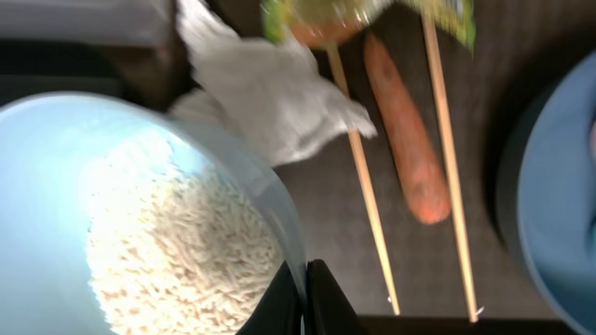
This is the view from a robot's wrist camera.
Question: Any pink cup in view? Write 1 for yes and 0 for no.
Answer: 0

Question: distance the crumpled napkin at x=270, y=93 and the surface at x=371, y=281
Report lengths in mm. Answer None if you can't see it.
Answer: 150 millimetres

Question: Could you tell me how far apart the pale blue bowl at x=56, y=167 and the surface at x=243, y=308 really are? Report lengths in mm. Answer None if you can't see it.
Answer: 91 millimetres

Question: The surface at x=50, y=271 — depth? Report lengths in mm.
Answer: 119 millimetres

